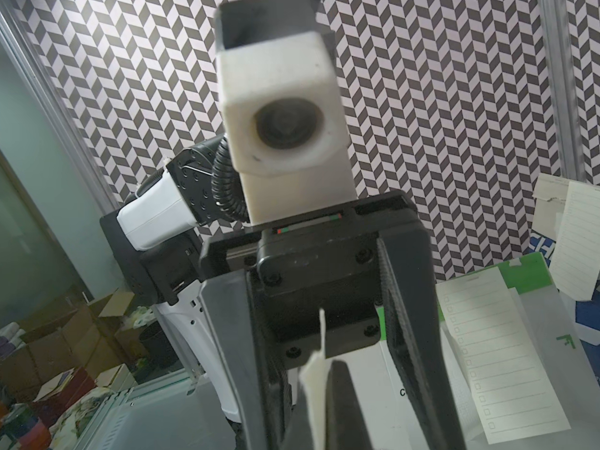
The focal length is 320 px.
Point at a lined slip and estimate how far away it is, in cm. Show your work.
Location: (515, 397)
Edge pixels: (464, 370), (533, 345)
Apparent size = √((533 − 464)² + (370 − 345)²) = 73 px
Real size ≈ 6.3 cm
Depth = focal length × real size / apparent size = 320 × 6.3 / 73 = 27.6 cm
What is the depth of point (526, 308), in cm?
33.9
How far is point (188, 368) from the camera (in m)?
0.788
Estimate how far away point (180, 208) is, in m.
0.327
